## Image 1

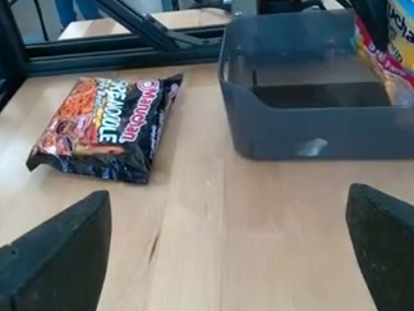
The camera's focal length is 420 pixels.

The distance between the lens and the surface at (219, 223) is thirty-two centimetres.
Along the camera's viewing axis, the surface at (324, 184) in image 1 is thirty-five centimetres out.
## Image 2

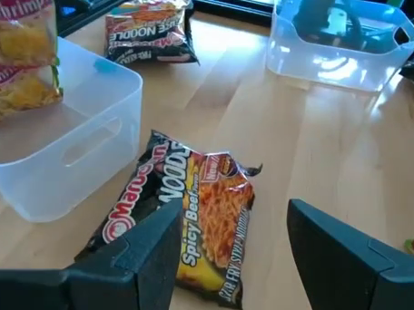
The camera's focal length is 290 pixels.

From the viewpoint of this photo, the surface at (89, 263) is six centimetres away.
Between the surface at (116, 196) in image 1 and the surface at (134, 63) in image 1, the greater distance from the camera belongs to the surface at (134, 63) in image 1.
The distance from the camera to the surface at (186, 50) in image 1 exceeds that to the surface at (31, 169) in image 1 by fourteen centimetres.
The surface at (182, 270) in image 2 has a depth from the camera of twenty centimetres.
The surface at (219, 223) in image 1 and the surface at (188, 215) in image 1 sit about three centimetres from each other.
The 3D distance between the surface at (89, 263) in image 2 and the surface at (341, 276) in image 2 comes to six centimetres.
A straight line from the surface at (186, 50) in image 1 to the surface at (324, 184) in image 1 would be twenty-seven centimetres long.
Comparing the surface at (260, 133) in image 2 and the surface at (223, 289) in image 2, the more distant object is the surface at (260, 133) in image 2.
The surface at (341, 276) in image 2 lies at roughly seven centimetres from the camera.
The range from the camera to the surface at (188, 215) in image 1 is thirty-three centimetres.
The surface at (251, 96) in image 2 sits forty centimetres from the camera.
